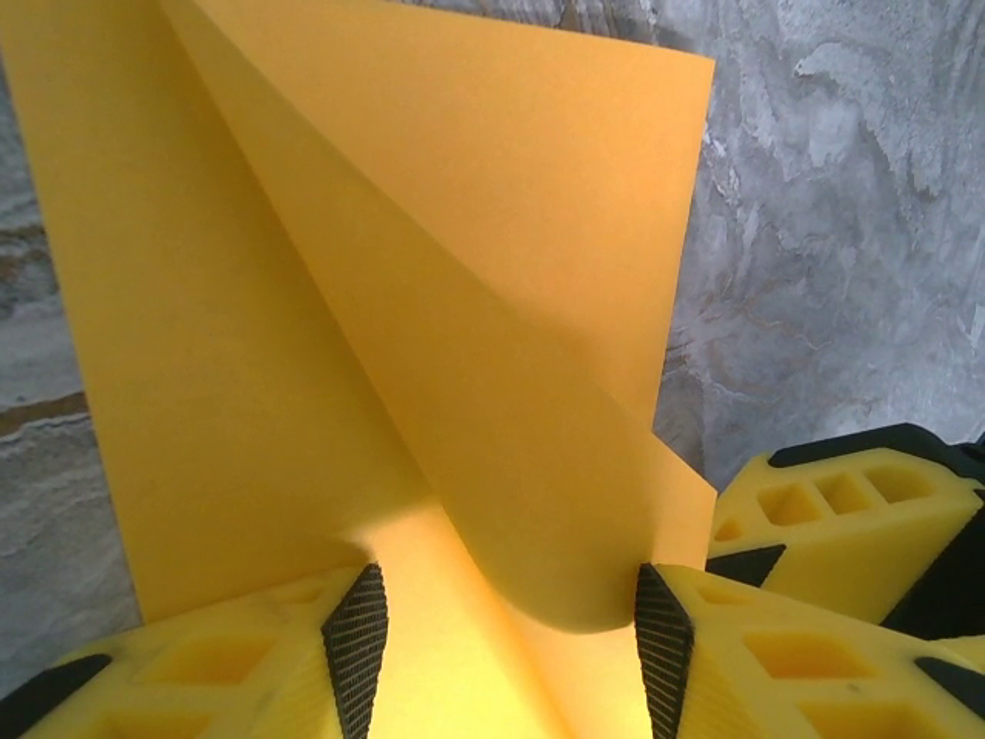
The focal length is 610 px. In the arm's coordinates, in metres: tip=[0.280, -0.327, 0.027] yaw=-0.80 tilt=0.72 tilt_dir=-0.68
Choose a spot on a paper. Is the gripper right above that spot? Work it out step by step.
Paper: pixel (367, 239)
Going straight down, the gripper lands at: (508, 597)
Error right in the picture: about -0.016 m
Error up in the picture: about 0.056 m
Picture right, in the arm's axes = (cos(yaw), sin(yaw)) = (cos(-0.80), sin(-0.80)) = (0.697, -0.717)
Picture up, in the arm's axes = (-sin(yaw), cos(yaw)) = (0.717, 0.697)
Move = error right * picture right + error up * picture up = -0.016 * (0.697, -0.717) + 0.056 * (0.717, 0.697) = (0.029, 0.051) m
New position = tip + move = (0.280, -0.327) + (0.029, 0.051) = (0.309, -0.276) m
Length of the move = sqrt(0.029^2 + 0.051^2) = 0.059 m
Lined up (within 0.02 m)? 0.059 >= 0.02, so no
